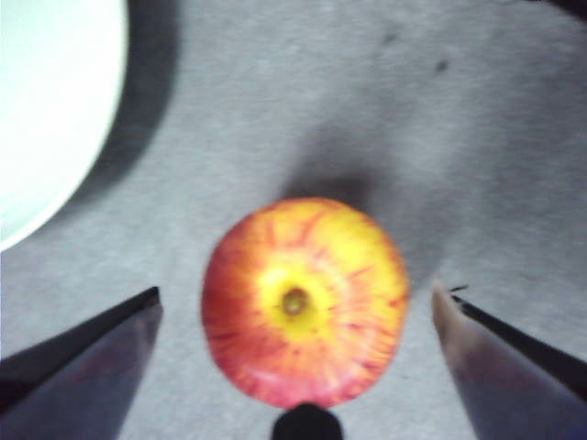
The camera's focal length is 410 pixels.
Work out where to send the fingers, relative to themselves, to reach the apple near (304, 297).
Answer: To get to the apple near (304, 297): 0.1 in right, 0.2 in up and 0.2 in back.
